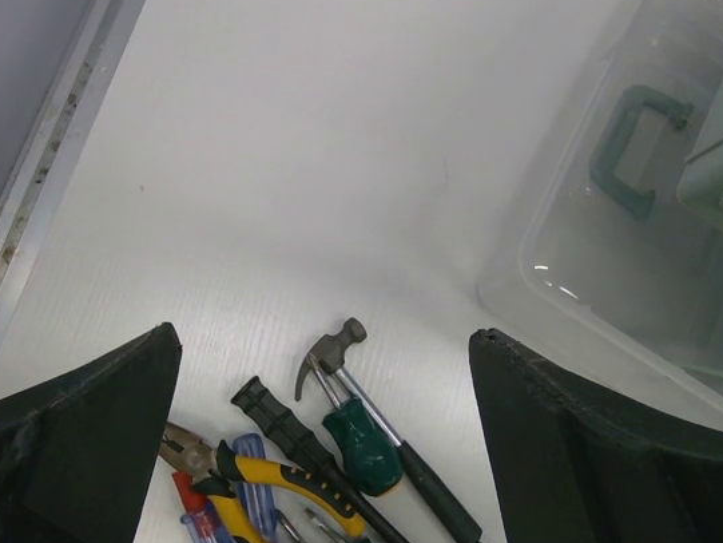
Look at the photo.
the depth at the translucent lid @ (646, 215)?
Approximately 43.4 cm.
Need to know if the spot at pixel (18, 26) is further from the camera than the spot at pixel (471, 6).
No.
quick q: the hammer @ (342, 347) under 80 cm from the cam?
Yes.
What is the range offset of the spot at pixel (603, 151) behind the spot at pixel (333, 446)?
Approximately 10.1 cm.
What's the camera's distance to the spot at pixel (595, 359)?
Approximately 39.6 cm.
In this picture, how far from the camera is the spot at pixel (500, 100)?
Approximately 43.5 cm.
